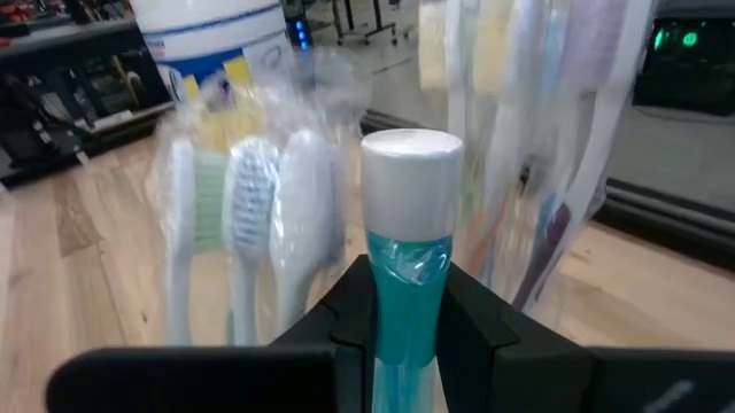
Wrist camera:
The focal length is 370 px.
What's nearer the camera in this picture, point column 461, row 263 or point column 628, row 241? point column 461, row 263
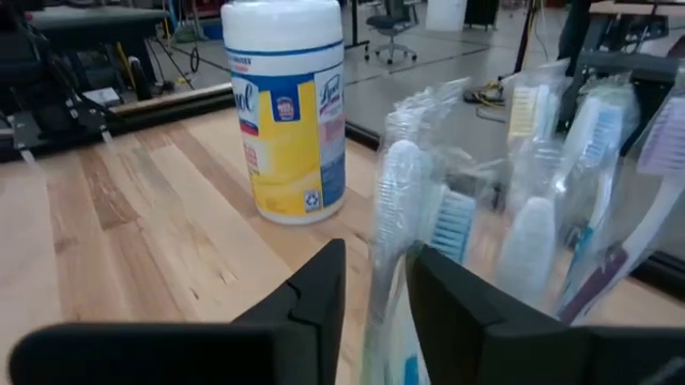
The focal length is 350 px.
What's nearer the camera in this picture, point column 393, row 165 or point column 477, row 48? point column 393, row 165
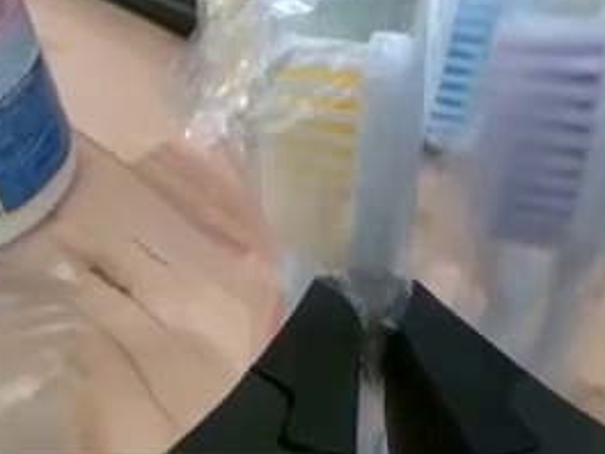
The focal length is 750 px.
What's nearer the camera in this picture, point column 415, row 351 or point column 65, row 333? point column 415, row 351
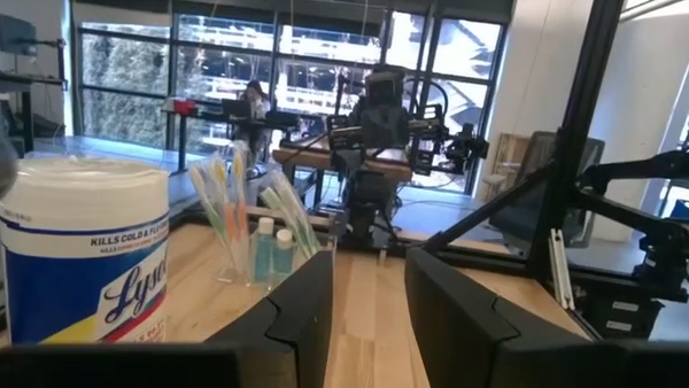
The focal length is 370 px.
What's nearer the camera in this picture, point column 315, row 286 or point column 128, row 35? point column 315, row 286
